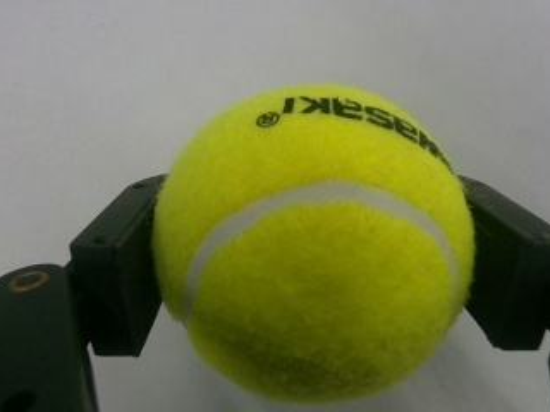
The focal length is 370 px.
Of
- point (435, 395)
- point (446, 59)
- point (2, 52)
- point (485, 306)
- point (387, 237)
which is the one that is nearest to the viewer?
point (387, 237)

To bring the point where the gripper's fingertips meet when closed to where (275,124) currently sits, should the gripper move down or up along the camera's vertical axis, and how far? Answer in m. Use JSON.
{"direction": "up", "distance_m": 0.021}

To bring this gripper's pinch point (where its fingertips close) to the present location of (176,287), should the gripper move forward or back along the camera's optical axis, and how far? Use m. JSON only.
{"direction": "back", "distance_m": 0.041}

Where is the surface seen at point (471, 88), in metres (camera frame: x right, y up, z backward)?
(0.073, 0.044, -0.137)

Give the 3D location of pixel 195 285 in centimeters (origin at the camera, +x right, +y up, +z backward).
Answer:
(-1.4, -1.4, -6.7)

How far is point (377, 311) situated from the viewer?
6.2 cm

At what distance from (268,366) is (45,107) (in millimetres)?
147

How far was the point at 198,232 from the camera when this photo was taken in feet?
0.21

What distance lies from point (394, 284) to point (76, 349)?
1.96 inches

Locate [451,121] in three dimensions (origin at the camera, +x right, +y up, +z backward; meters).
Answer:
(0.064, 0.031, -0.136)

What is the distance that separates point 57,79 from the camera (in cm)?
15.6

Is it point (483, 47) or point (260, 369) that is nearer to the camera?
point (260, 369)

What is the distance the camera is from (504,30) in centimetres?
14.0

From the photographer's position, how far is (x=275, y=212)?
60 millimetres

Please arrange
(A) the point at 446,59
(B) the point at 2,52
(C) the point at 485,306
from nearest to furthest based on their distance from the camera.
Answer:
(C) the point at 485,306 < (A) the point at 446,59 < (B) the point at 2,52

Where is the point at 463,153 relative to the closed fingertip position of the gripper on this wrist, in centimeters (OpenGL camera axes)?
(5.8, 2.5, -2.1)

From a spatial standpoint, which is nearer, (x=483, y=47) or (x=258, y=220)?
(x=258, y=220)

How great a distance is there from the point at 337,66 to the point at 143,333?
0.12m

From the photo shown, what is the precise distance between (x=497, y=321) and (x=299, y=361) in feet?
0.15

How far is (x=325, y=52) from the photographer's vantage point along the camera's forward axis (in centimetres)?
14.6

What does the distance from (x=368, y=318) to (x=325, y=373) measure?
1.3 cm

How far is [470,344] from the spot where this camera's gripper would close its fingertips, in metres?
0.07

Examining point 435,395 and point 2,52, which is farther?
point 2,52

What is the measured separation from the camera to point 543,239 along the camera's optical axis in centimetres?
6.9

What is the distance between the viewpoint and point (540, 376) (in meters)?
0.12

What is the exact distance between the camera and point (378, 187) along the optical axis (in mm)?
61

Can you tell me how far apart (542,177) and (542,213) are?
0.01 m
